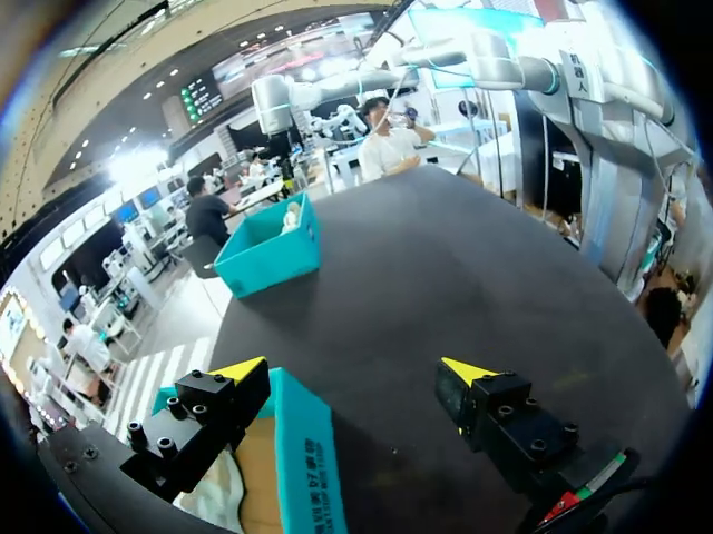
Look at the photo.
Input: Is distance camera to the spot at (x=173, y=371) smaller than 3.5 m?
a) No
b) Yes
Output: b
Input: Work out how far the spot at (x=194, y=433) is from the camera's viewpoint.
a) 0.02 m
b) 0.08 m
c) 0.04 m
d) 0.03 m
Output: c
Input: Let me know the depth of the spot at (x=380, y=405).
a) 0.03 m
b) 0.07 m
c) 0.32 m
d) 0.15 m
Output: c
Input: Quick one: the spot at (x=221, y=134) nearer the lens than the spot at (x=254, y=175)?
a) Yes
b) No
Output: b
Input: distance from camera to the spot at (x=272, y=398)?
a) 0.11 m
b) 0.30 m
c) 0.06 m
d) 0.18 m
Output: b
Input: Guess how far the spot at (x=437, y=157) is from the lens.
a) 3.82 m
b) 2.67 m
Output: a
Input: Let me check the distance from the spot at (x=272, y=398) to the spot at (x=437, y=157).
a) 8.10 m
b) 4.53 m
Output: b
